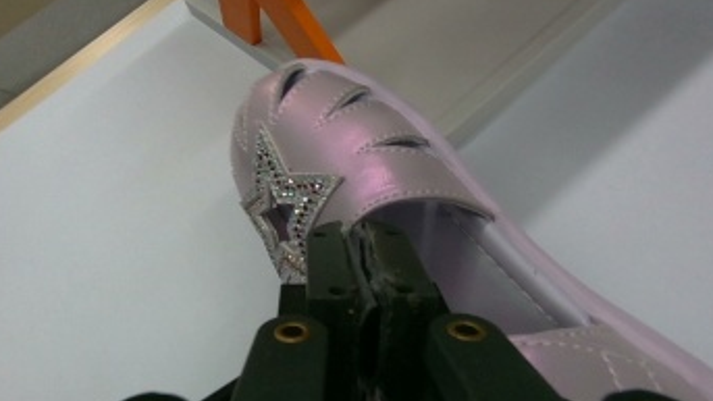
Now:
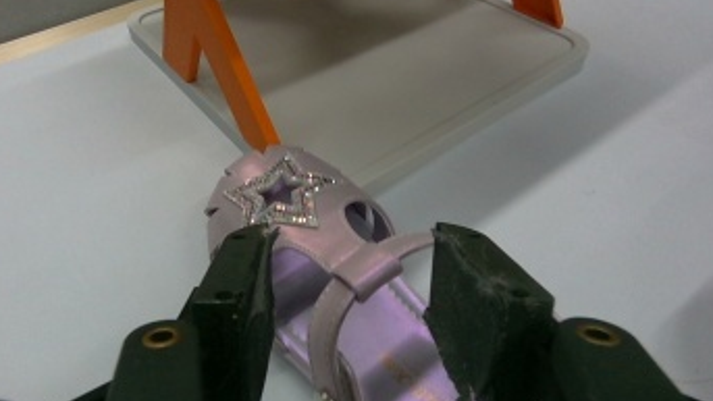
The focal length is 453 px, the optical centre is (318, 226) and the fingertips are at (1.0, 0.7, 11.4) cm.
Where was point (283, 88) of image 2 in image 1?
[356, 24]
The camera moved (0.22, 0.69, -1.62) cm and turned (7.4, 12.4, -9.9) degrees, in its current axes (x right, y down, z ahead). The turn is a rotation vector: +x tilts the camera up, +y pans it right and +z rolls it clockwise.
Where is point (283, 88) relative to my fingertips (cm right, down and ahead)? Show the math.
Same point in image 1: (356, 24)
Lens distortion: small
With the camera's turn undone = (356, 24) rotated by (-7.4, -12.4, 9.9) degrees = (286, 92)
Shift in y = 92 - 88 = 4 px, too small to triangulate
Estimated depth ≈ 28.9 cm
Right of the camera = (x - centre x) · depth / focal length = (283 - 318) · 28.9 / 453 = -2.2 cm
Down from the camera = (y - centre y) · depth / focal length = (88 - 226) · 28.9 / 453 = -8.8 cm
From the fingertips = (right, down, depth) - fingertips = (-2.2, -8.8, 28.9) - (1.0, 0.7, 11.4) = (-3.2, -9.5, 17.5) cm
Between the fingers? no
